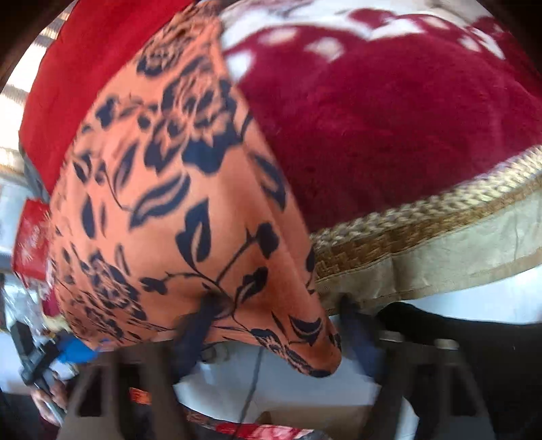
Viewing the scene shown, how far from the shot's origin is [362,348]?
69 mm

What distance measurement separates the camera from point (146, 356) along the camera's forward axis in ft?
0.184

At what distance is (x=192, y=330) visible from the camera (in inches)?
2.96

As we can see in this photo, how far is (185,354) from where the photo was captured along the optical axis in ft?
0.216

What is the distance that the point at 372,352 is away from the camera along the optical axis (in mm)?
63

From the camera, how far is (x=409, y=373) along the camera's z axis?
0.156 ft

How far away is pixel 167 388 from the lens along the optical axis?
0.148ft
